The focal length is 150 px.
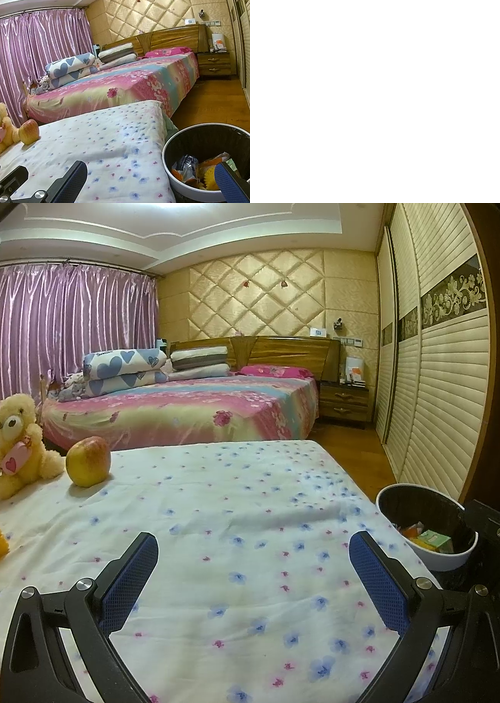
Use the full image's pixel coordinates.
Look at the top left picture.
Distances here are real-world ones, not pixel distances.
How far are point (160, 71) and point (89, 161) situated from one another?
919 millimetres

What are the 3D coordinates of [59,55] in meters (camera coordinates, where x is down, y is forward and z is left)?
(-0.945, 2.780, 1.340)

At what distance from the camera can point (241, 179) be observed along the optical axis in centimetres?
6.2

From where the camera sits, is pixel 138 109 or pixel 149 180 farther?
pixel 138 109

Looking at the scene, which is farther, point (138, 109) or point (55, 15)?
point (55, 15)

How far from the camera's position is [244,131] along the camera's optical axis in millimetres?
245

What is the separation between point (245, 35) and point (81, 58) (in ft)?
6.421

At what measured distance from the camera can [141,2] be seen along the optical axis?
2491 millimetres

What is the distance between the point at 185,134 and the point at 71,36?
334.6cm

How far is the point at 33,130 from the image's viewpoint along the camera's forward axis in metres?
0.471

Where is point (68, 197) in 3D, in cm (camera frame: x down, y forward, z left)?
(5.4, 7.3, 3.6)

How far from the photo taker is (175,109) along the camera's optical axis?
3.739 ft

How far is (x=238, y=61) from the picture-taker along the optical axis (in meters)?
1.781

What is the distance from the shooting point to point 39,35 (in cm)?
238.4

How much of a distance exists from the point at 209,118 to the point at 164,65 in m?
0.595

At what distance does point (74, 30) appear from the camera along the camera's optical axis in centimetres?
302.0
